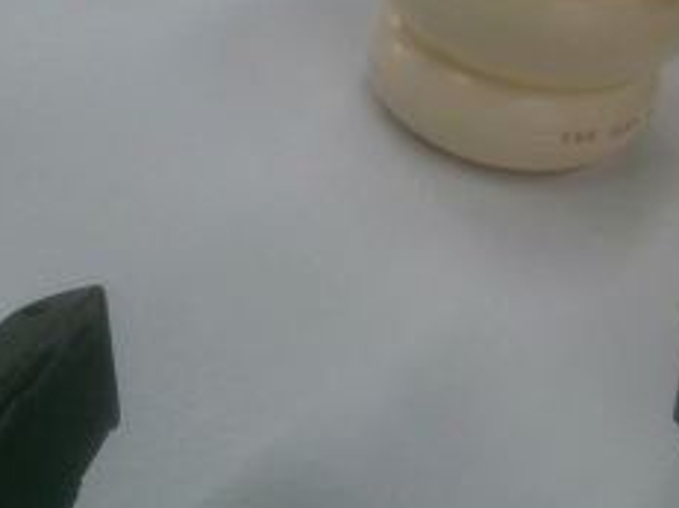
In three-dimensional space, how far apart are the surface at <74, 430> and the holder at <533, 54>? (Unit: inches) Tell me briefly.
The real-world distance between the surface at <74, 430> and the holder at <533, 54> is approximately 6.1 in.

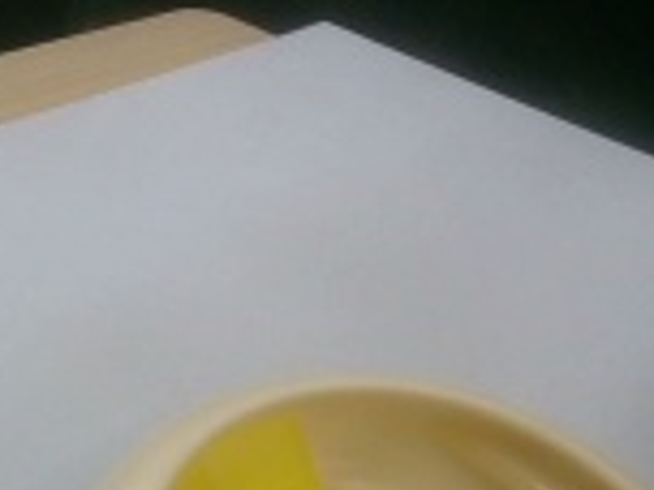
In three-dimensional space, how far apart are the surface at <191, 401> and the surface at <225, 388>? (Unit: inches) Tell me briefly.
The real-world distance between the surface at <191, 401> and the surface at <225, 388> is approximately 0.5 in.

